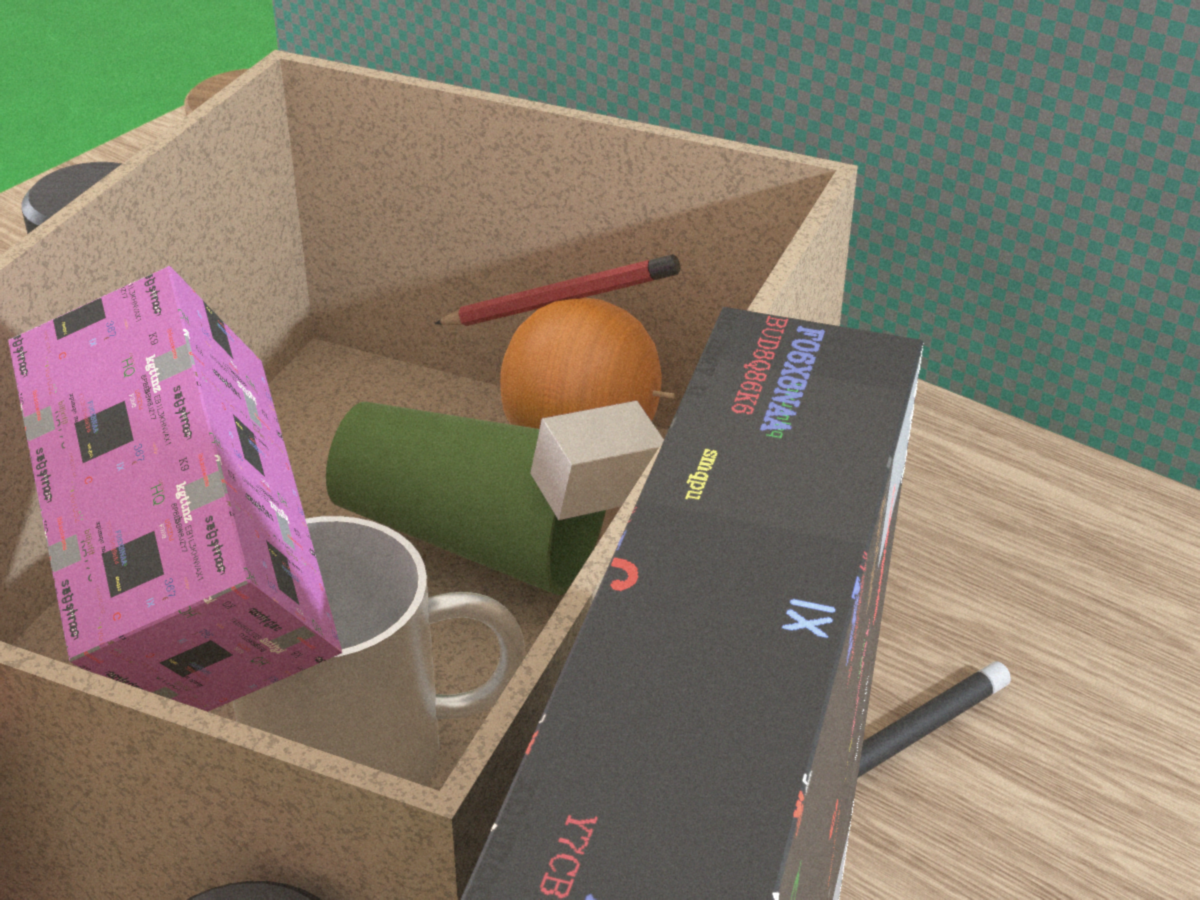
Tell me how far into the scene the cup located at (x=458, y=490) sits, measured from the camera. 728 mm
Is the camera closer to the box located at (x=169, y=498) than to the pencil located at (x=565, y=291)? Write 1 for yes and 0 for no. 1
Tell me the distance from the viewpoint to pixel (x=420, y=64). 1148 mm
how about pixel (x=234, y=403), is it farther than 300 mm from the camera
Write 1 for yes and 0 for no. 1
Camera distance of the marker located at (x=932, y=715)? 704 mm
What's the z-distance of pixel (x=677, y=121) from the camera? 1035 mm
